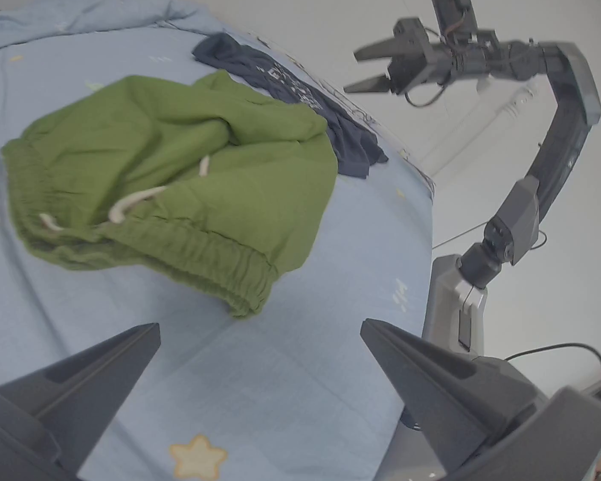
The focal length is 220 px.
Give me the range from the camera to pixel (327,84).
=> about 31.1 in
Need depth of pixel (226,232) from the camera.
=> about 5.0 in
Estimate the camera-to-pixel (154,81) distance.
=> about 6.4 in
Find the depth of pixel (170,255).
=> about 4.0 in
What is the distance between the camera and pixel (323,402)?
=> about 6.7 in
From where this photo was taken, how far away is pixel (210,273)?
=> about 4.4 in
